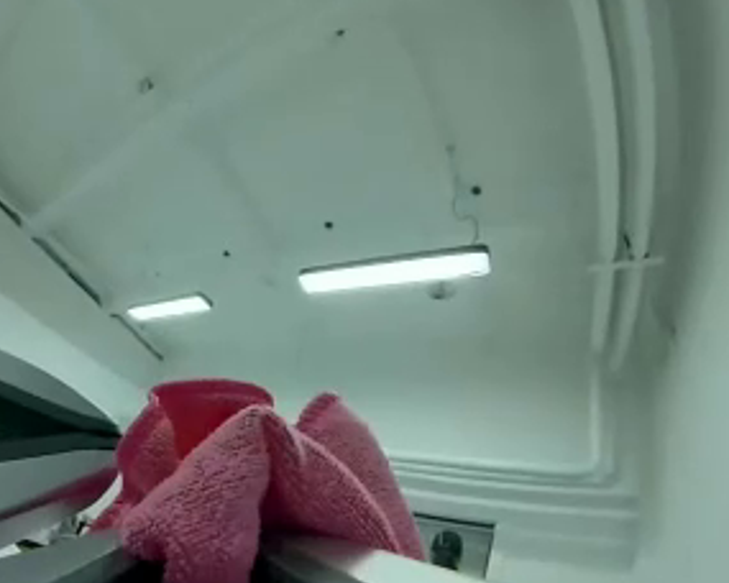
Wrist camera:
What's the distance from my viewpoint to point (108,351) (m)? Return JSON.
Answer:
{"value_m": 3.9}
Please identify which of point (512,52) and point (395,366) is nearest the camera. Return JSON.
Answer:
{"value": "point (512,52)"}
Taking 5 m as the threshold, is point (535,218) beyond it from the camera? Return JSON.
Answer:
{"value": false}
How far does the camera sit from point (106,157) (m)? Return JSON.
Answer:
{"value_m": 2.5}
